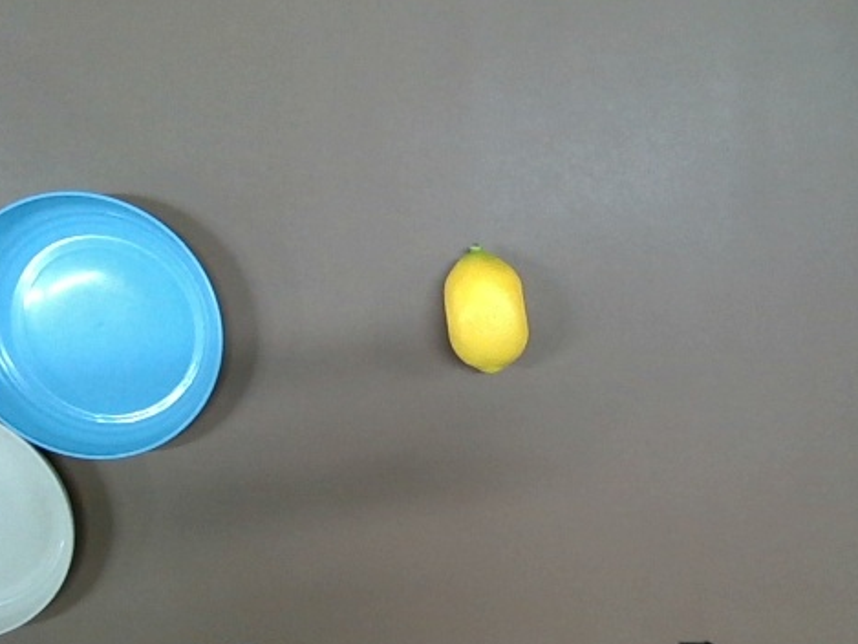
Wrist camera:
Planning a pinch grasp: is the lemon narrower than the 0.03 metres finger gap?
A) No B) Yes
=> A
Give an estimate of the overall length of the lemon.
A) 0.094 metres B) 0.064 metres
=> A
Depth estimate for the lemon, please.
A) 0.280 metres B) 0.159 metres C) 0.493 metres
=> C
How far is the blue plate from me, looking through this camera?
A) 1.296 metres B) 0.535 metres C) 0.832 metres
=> B
